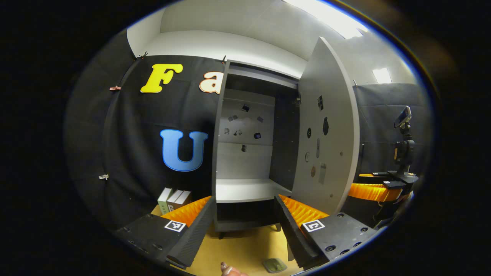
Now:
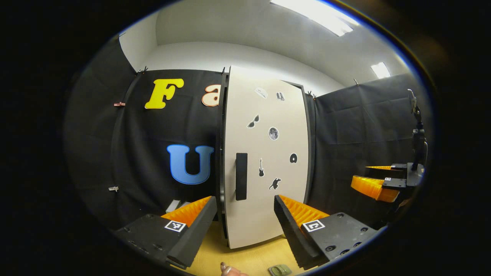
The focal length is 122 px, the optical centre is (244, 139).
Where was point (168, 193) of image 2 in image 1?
[160, 181]
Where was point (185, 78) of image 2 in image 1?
[184, 63]
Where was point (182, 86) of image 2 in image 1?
[180, 71]
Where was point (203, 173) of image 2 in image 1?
[196, 160]
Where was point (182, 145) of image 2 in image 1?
[176, 130]
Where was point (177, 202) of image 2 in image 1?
[169, 190]
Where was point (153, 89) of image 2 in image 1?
[151, 74]
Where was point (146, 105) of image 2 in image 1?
[142, 89]
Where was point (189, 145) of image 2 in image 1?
[183, 130]
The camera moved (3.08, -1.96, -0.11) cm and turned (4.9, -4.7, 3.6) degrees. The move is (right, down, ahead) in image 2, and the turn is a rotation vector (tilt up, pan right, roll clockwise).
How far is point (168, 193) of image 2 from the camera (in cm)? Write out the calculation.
In image 1: (160, 181)
Lens distortion: too large to triangulate
Estimated depth ≈ 66.1 cm
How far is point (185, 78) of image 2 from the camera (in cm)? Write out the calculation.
In image 1: (184, 63)
Lens distortion: too large to triangulate
Estimated depth ≈ 81.9 cm
